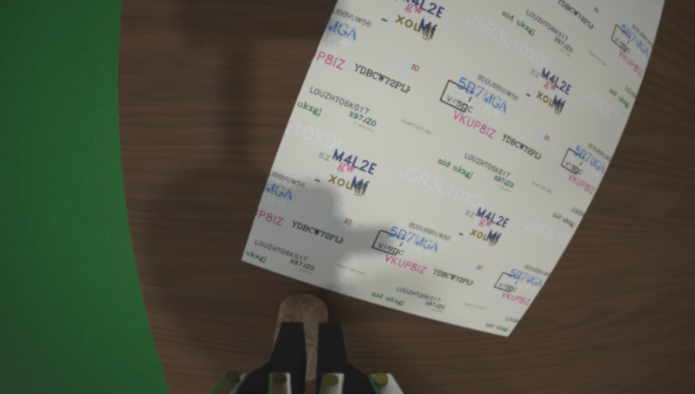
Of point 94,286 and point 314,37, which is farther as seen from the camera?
point 94,286

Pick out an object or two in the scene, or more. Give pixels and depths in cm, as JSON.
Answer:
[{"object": "cylinder", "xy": [311, 316], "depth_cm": 20.5}]

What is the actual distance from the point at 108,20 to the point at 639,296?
119.2 centimetres

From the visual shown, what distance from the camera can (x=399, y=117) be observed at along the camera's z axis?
193 mm

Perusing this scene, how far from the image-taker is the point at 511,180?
0.208 meters

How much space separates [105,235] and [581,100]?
1.196 metres

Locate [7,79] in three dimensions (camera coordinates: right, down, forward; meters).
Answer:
(-1.100, -0.381, 0.751)

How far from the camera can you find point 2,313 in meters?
1.049

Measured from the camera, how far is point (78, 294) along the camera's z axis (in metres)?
1.018

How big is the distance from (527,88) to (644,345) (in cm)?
34.0

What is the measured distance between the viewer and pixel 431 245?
0.220 meters

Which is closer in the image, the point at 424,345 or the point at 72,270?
the point at 424,345

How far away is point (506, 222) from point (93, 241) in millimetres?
1187

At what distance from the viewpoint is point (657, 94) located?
19.3 cm

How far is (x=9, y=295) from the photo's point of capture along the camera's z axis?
1.017m

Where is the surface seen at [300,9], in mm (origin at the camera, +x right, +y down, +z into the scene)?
(-25, -98, 170)

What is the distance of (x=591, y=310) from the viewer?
0.833 feet

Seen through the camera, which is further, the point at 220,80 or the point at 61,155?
the point at 61,155
